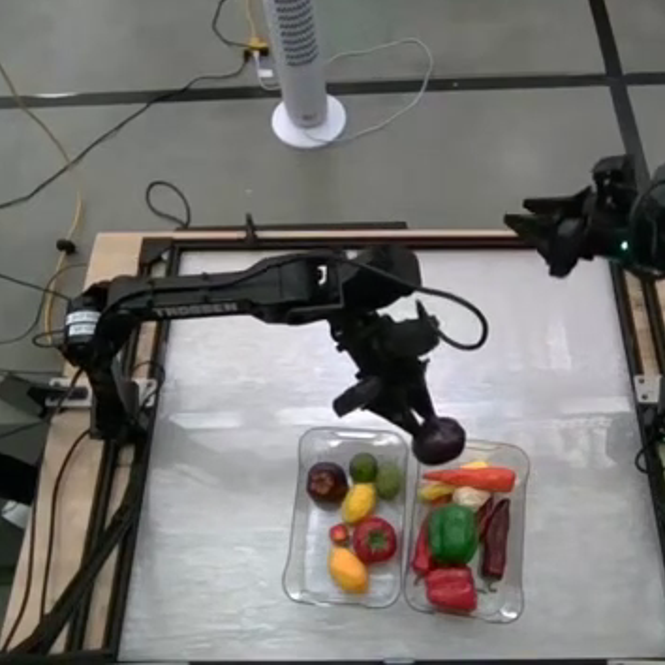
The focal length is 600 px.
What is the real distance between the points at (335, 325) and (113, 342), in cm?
25.0
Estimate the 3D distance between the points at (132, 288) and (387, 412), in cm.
32.1
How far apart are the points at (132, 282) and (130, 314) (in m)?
0.038
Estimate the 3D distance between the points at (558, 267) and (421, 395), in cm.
23.8
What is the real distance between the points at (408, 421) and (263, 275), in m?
0.240
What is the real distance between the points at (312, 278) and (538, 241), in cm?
25.4
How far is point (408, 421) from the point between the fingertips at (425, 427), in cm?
3.3
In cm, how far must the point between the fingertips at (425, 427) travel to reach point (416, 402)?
3.4
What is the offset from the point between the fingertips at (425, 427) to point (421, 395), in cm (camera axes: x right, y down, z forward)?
-0.4, -3.8, 0.7
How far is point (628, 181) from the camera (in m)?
0.591
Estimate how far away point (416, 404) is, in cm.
75.1
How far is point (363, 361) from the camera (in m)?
0.708
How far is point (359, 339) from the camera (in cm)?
70.2
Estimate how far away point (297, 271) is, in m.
0.664
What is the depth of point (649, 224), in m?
0.620
